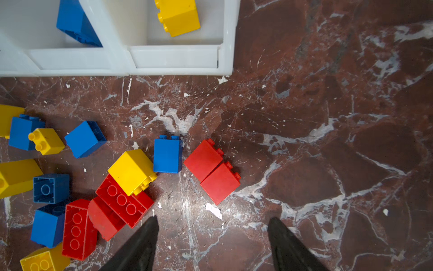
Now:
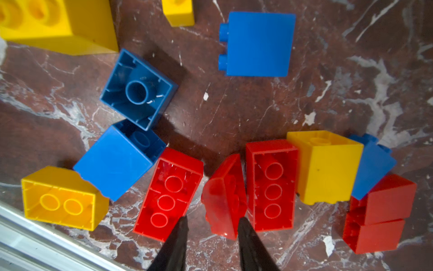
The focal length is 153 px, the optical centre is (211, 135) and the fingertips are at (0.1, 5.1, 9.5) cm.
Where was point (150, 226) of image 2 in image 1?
[71, 250]
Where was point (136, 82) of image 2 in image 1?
[44, 185]
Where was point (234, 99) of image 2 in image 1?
[97, 162]
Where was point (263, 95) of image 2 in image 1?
[107, 151]
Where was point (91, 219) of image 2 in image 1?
[53, 267]
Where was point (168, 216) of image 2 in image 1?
[78, 240]
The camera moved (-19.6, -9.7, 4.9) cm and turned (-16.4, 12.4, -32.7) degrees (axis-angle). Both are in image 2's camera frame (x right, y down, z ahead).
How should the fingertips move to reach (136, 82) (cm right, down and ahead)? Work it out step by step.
Same point in image 1: (44, 185)
Lens distortion: small
Corrected for the turn = (44, 185) rotated by (16.4, -12.4, 32.7) degrees = (-51, 3)
Parallax in x = -51 - 136 = -187 px
Pixels from centre = -51 - 211 = -262 px
Depth = (focal length * move right - pixels from centre * move ahead) / parallax = (153 * (-19.6) - (-262) * 4.9) / (-187) = (-2998.8 - (-1283.8)) / (-187) = -1715 / (-187) = 9.2 cm
Right of the camera ≈ -4.6 cm
Down from the camera ≈ -3.0 cm
From the fingertips = (right, down, depth) - fingertips = (-4.6, -3.0, 9.2) - (0.1, 5.1, 9.5) = (-4.7, -8.1, -0.3) cm
If I closed now, would that point be between the fingertips? no
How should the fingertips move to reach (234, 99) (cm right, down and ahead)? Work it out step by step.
Same point in image 1: (97, 162)
Lens distortion: small
Corrected for the turn = (97, 162) rotated by (16.4, -12.4, 32.7) degrees = (45, 24)
Parallax in x = 45 - 234 = -189 px
Pixels from centre = 45 - 211 = -166 px
Depth = (focal length * move right - pixels from centre * move ahead) / parallax = (153 * (-19.6) - (-166) * 4.9) / (-189) = (-2998.8 - (-813.4)) / (-189) = -2185.4 / (-189) = 11.6 cm
Right of the camera = (x - centre x) * depth / focal length = (234 - 211) * 11.6 / 153 = 1.7 cm
Down from the camera = (y - centre y) * depth / focal length = (99 - 135) * 11.6 / 153 = -2.7 cm
From the fingertips = (right, down, depth) - fingertips = (1.7, -2.7, 11.6) - (0.1, 5.1, 9.5) = (1.6, -7.8, 2.1) cm
If I closed now, would that point be between the fingertips? no
